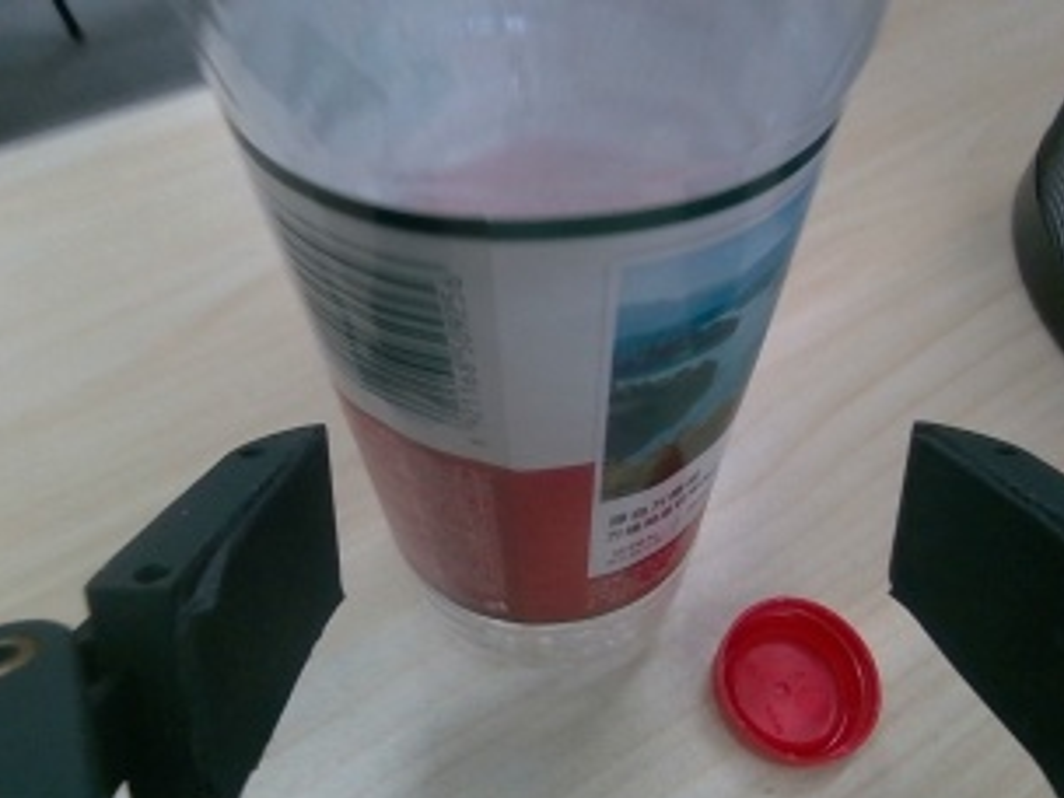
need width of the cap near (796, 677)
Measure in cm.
Approximately 3.3 centimetres.
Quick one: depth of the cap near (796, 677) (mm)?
Approximately 163 millimetres.
